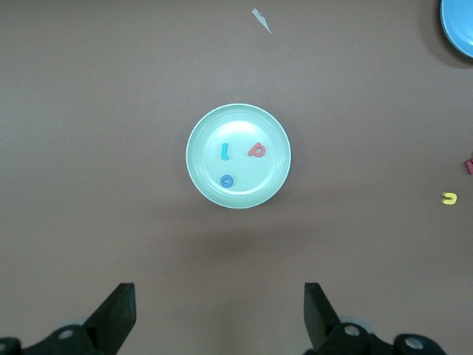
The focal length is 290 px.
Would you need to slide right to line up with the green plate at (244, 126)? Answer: Yes
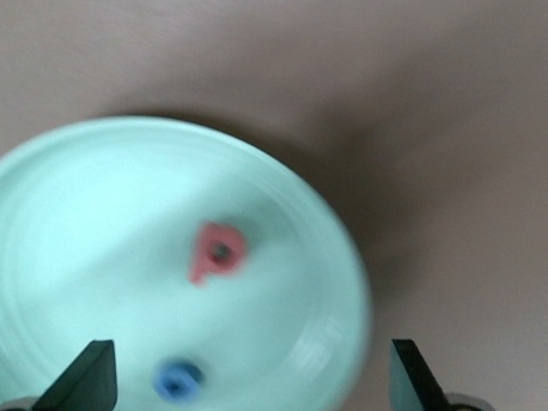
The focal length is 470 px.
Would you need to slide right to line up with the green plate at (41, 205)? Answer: No
